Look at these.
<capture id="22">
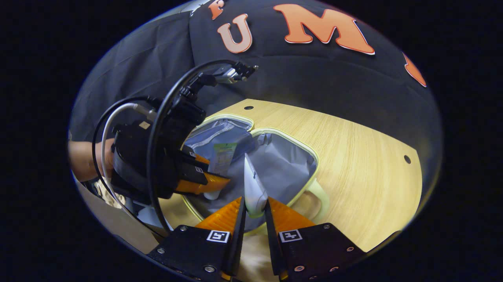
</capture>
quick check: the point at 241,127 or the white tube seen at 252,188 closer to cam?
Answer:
the white tube seen at 252,188
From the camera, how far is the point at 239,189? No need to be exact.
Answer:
10 inches
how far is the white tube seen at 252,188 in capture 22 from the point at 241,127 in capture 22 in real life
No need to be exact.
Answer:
12 inches
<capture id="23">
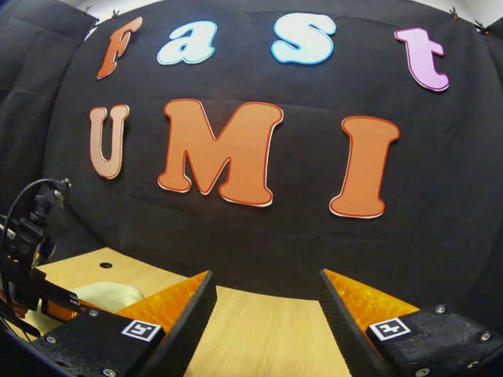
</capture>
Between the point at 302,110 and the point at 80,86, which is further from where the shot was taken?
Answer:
the point at 80,86
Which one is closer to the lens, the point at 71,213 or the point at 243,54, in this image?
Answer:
the point at 243,54
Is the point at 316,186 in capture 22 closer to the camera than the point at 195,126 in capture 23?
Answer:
yes
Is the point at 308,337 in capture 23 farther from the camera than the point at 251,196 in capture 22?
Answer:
yes
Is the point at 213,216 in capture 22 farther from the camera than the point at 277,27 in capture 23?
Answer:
no
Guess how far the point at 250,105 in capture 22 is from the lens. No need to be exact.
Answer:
25 inches
